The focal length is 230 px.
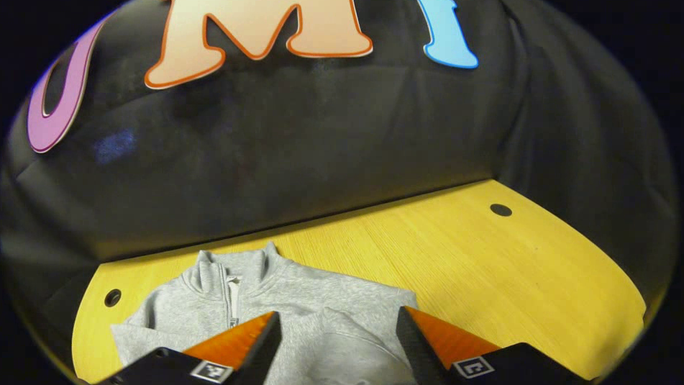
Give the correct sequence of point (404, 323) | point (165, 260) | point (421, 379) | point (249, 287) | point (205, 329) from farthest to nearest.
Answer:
1. point (165, 260)
2. point (249, 287)
3. point (205, 329)
4. point (404, 323)
5. point (421, 379)

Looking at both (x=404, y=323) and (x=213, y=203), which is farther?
(x=213, y=203)

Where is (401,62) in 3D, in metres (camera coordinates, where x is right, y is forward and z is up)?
(0.107, 0.343, 0.267)

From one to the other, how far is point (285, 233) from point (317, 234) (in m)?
0.061

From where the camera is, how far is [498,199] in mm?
479

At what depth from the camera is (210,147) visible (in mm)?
311

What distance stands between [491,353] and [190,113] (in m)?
0.417

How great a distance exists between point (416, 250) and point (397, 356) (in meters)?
0.198

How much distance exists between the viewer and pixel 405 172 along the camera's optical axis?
44.3 cm

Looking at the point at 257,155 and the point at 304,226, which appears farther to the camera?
the point at 304,226

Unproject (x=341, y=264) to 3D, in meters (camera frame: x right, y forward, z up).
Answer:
(-0.001, 0.329, -0.122)

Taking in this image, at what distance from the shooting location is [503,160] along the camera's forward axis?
54.9 cm

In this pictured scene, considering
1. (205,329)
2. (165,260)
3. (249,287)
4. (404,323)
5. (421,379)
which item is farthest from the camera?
(165,260)

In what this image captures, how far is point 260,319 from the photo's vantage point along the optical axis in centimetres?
11.5

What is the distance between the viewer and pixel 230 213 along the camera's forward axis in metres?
0.372

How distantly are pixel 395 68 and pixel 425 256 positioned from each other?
367mm

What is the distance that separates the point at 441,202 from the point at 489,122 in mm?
270

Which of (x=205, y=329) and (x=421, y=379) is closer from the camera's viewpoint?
(x=421, y=379)

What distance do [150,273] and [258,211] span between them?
0.264 m

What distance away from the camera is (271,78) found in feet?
0.995

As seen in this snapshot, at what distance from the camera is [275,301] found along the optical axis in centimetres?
25.6

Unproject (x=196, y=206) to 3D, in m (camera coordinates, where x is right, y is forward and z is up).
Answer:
(-0.248, 0.338, -0.020)

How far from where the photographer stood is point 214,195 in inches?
13.65
